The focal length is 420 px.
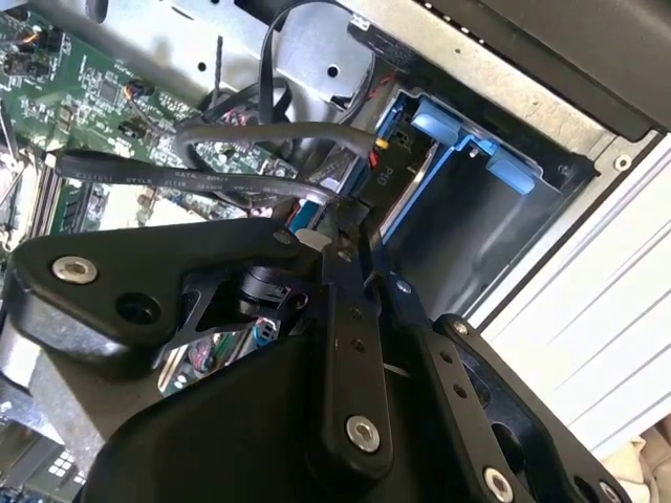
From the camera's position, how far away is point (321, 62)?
0.623ft

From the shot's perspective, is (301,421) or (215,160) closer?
(301,421)

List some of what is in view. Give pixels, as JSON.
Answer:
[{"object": "black cables", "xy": [211, 177]}]

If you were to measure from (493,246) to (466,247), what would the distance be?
2.3 cm

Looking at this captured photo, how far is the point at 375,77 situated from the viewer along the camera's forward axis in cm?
18.9

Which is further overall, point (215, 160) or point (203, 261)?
point (215, 160)

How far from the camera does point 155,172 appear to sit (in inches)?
5.36

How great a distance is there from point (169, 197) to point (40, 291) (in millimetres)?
264

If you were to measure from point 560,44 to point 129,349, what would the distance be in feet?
0.426

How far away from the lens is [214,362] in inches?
11.24

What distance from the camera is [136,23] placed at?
0.276 metres

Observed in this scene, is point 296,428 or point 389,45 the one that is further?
point 389,45

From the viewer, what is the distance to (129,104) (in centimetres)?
28.7

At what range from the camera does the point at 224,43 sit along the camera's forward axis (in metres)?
0.274

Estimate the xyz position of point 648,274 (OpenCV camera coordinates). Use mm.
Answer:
(239, 18, 312)

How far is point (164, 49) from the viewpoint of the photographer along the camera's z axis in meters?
0.282

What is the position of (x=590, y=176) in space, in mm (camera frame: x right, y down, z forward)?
(82, -24, 131)

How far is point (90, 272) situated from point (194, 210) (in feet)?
0.830
